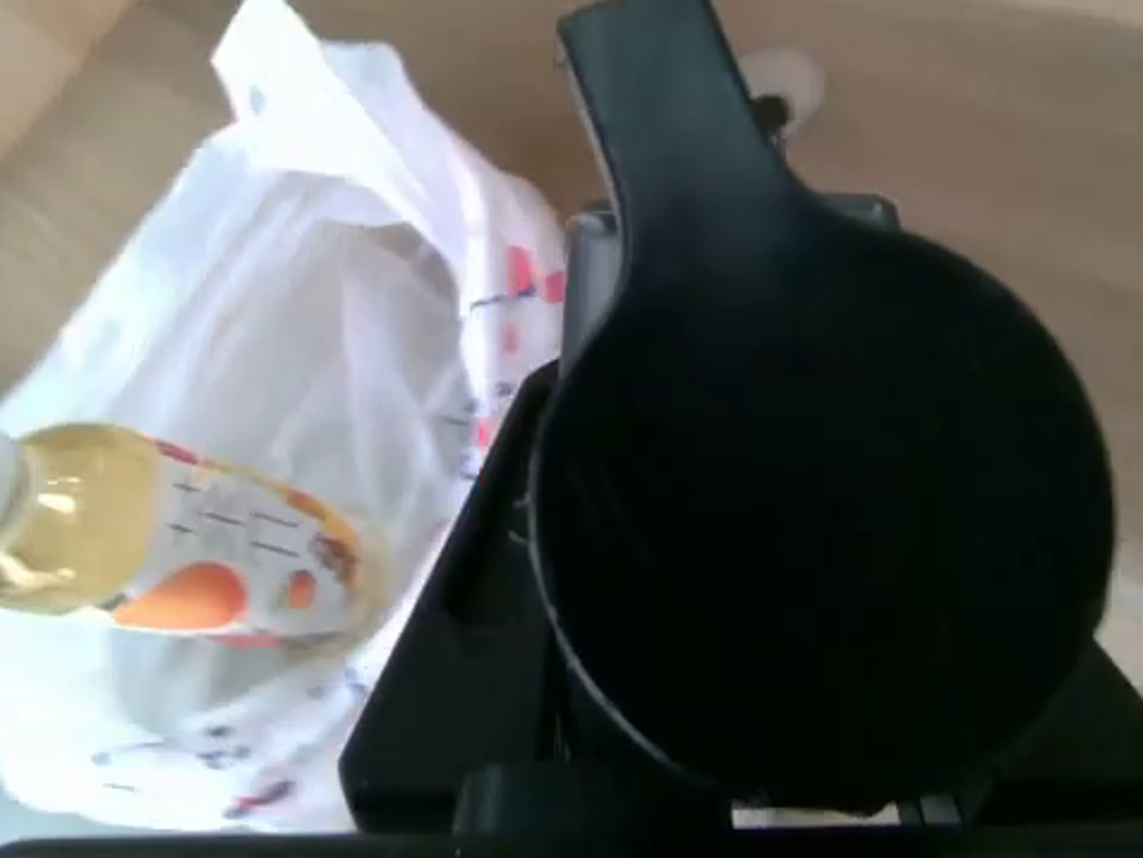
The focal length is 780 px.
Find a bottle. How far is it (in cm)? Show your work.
Position in the image: (123, 533)
Opposite edges: (111, 620), (141, 433)
Size in the image = √((141 - 111)² + (620 - 433)²) = 189 px
Actual size ≈ 6.3 cm
Distance from the camera = focal length · actual size / size in the image = 780 · 6.3 / 189 = 26.0 cm
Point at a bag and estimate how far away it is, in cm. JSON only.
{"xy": [310, 331], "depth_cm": 39.6}
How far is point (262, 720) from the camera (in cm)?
25.4
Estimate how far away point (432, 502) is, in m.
0.334
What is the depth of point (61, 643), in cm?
33.4
